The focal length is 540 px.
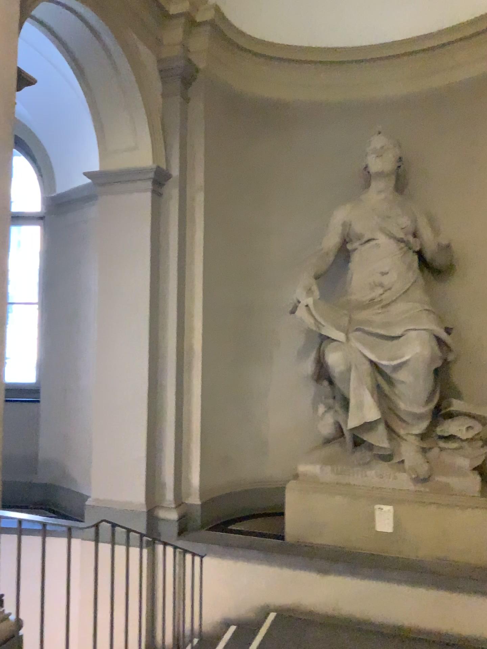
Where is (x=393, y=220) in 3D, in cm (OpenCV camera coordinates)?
(138, -89, 496)

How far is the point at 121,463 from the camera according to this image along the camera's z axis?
472 cm

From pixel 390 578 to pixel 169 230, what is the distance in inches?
133

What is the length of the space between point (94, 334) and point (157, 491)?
1.52m

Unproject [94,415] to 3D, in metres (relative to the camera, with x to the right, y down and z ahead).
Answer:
(-1.33, 0.88, 4.84)

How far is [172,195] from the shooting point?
4961mm

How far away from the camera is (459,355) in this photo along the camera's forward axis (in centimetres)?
447

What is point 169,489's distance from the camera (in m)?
4.80

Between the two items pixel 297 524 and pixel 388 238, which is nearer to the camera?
pixel 297 524

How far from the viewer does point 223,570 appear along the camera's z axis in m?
4.45

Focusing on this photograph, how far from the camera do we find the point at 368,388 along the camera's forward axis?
4.33 metres

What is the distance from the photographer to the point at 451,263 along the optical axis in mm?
4688

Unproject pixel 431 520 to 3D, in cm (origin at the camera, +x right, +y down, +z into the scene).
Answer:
(147, 158, 421)

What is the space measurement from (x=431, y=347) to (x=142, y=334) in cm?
241

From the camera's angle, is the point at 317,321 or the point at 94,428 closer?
the point at 317,321

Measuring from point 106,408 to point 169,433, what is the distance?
609 millimetres

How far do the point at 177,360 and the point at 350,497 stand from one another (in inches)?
74.8

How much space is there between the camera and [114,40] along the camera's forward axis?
432 cm

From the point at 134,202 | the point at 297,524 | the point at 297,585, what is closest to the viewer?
the point at 297,585

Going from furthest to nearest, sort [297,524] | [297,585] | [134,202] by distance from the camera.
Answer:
[134,202]
[297,524]
[297,585]

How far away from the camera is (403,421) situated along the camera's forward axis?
4.38 meters

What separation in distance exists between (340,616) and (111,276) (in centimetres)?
339
